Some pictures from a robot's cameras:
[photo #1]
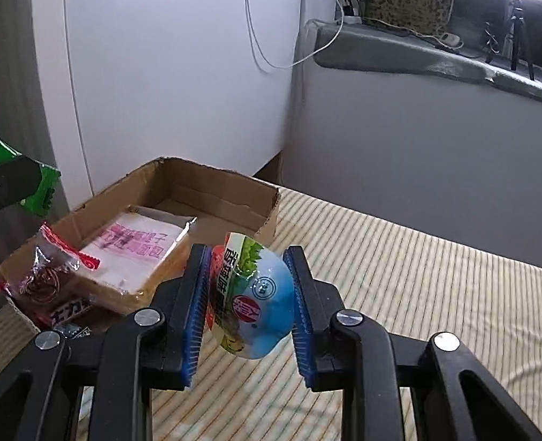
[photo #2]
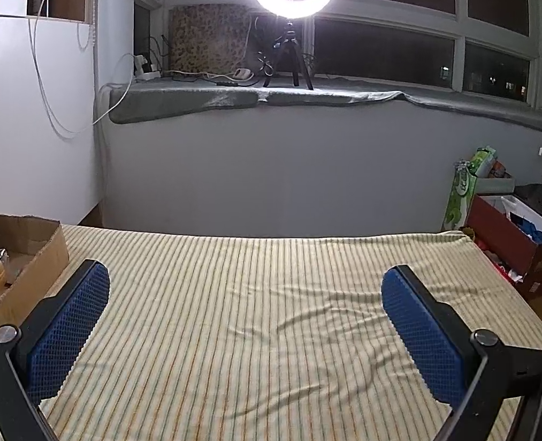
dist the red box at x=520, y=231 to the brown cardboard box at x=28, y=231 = 101.7 cm
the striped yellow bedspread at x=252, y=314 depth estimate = 37.1 cm
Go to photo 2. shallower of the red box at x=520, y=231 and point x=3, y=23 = point x=3, y=23
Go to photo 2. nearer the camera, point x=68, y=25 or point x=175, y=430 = point x=175, y=430
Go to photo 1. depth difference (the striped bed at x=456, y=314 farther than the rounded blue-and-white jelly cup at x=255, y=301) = 20.4 cm
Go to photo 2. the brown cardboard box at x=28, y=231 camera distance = 39.2 cm
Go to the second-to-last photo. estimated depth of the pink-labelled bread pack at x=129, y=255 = 25.5 cm
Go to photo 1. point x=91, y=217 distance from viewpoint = 30.9 cm
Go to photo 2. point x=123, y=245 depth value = 46.8 cm
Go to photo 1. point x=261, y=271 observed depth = 9.5 cm
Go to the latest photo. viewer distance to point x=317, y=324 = 35.8 cm
